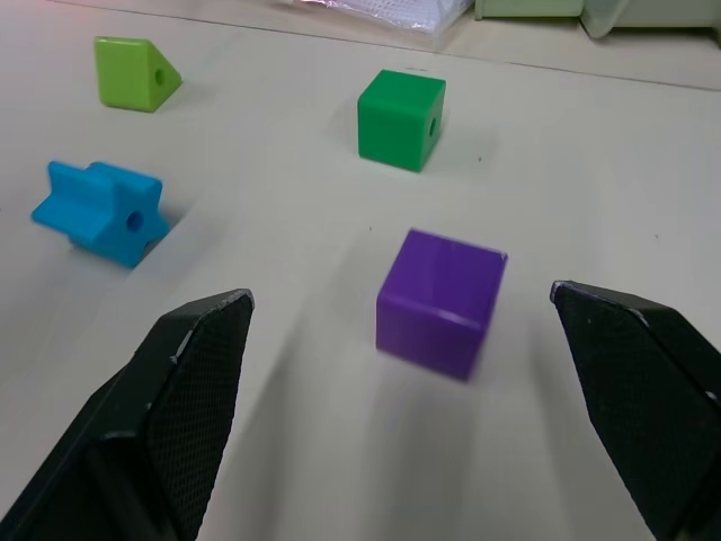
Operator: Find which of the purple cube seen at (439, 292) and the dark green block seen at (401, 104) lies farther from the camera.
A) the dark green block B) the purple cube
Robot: A
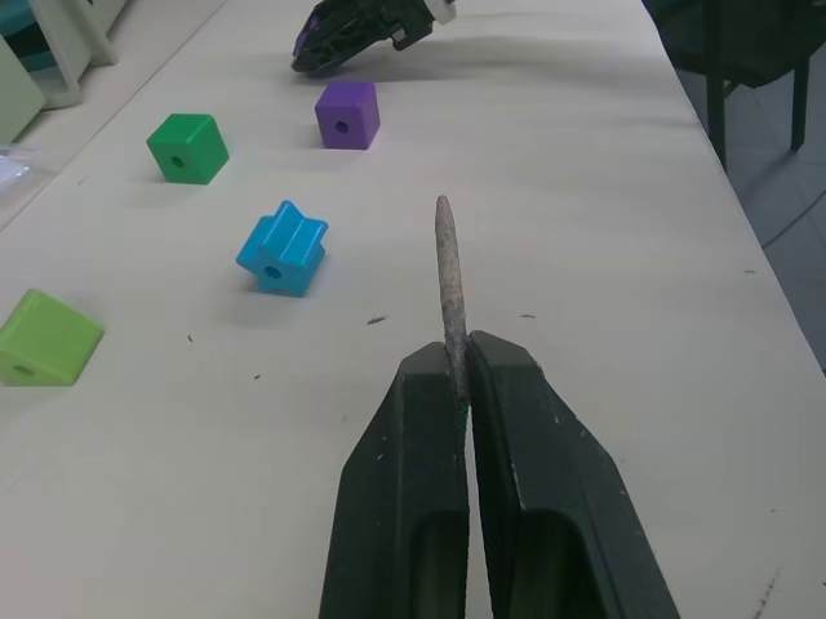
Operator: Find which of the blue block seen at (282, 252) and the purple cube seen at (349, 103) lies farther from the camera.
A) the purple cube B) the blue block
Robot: A
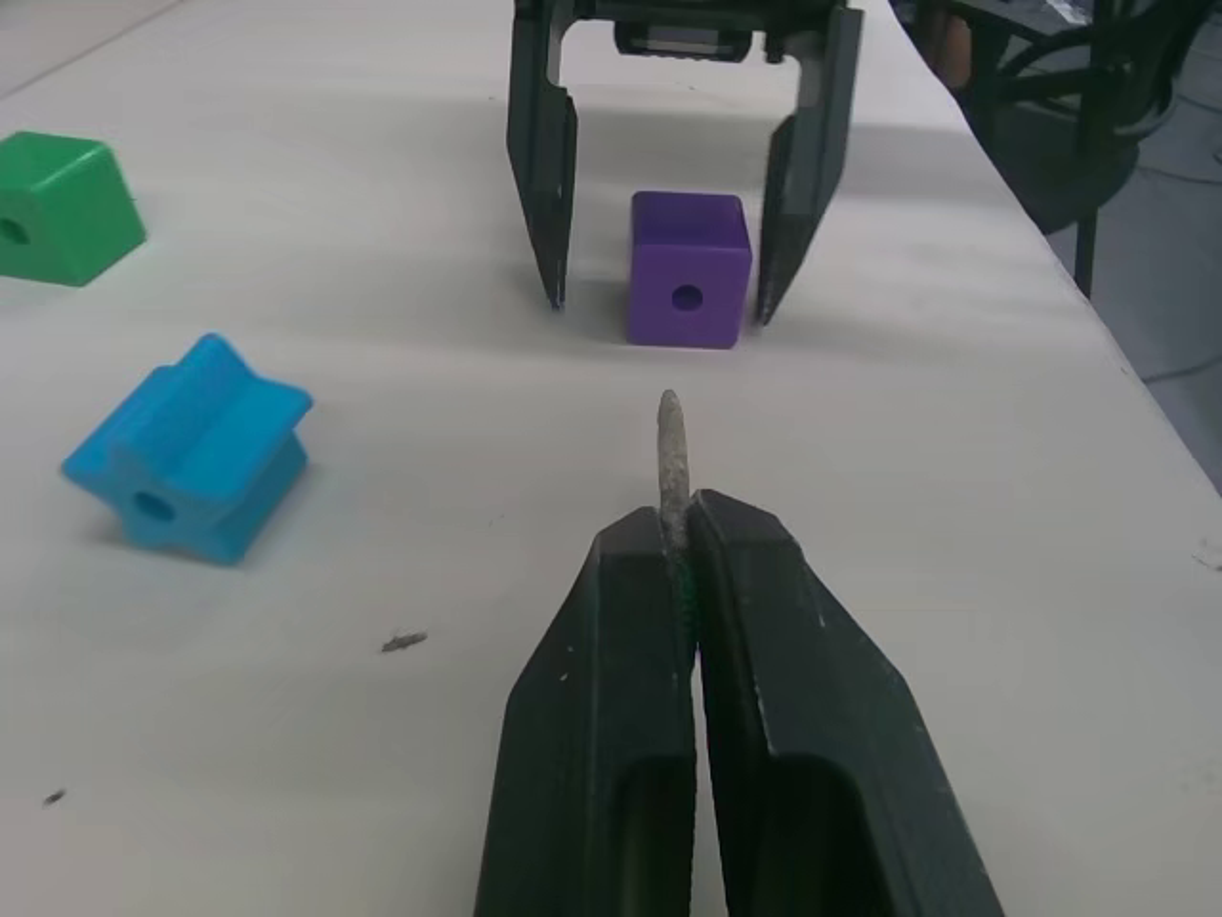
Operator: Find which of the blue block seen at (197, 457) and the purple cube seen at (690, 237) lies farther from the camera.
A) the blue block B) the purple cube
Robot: B
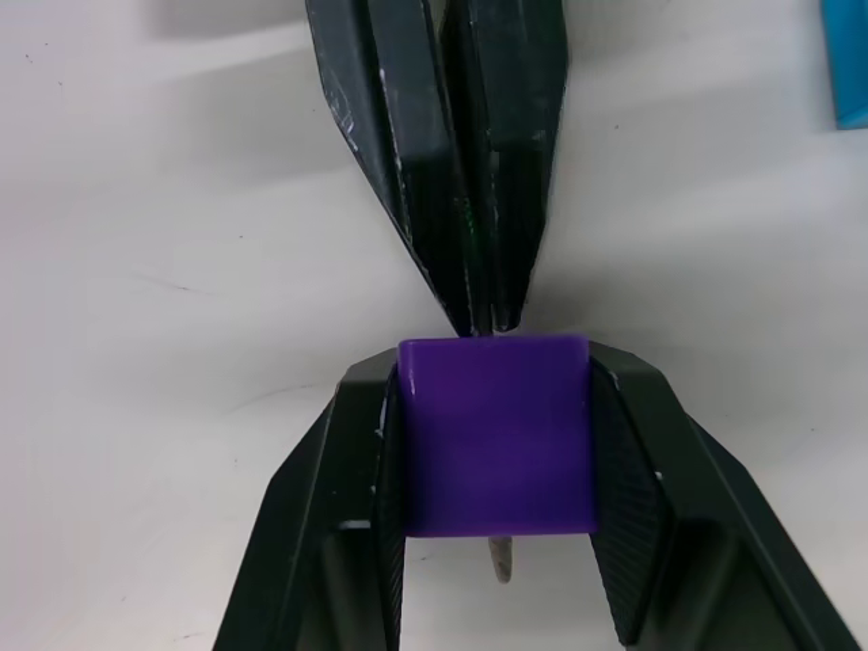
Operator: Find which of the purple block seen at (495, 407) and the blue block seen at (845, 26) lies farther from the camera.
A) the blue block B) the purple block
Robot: A
